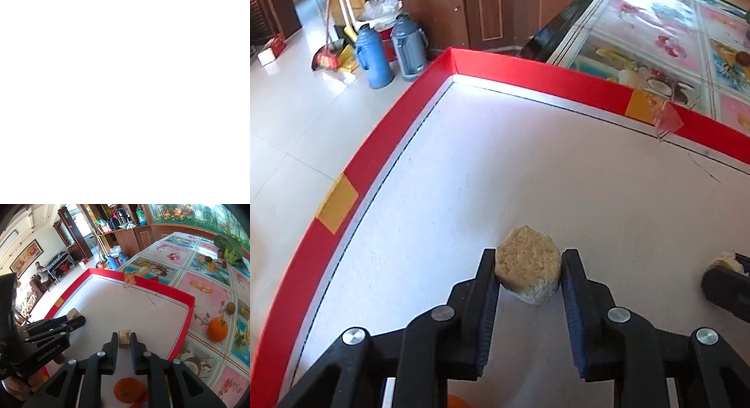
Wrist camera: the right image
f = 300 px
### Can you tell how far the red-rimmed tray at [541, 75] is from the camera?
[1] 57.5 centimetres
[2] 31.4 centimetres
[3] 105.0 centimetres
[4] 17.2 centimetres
[4] 17.2 centimetres

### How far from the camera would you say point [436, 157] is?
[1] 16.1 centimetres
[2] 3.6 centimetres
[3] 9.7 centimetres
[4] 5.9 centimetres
[1] 16.1 centimetres

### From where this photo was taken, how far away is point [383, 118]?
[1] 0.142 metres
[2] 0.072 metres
[1] 0.142 metres

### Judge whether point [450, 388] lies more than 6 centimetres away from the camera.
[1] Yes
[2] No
[1] Yes

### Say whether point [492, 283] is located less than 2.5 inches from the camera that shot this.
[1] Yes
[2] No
[2] No

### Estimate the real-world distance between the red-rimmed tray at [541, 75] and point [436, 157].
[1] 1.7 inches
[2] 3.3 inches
[2] 3.3 inches

